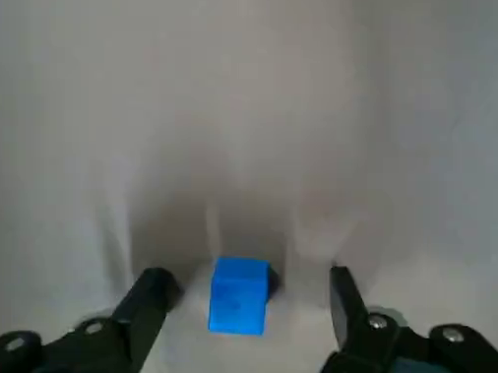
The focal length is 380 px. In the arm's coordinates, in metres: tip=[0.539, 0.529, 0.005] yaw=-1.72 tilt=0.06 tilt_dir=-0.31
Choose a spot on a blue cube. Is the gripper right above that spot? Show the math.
Blue cube: pixel (239, 296)
Spot straight below the gripper: (250, 276)
Offset right in the picture ≈ -0.003 m
Offset up in the picture ≈ 0.004 m
Picture right, in the arm's axes = (cos(yaw), sin(yaw)) = (cos(-1.72), sin(-1.72)) = (-0.149, -0.989)
Picture up, in the arm's axes = (-sin(yaw), cos(yaw)) = (0.989, -0.149)
Move = offset right × picture right + offset up × picture up = -0.003 × (-0.149, -0.989) + 0.004 × (0.989, -0.149) = (0.004, 0.002) m
Goal = tip + move = (0.539, 0.529) + (0.004, 0.002) = (0.543, 0.531) m
Length of the move = √(0.004² + 0.002²) = 0.004 m
Lined up (within 0.02 m)? 0.004 < 0.02, so yes
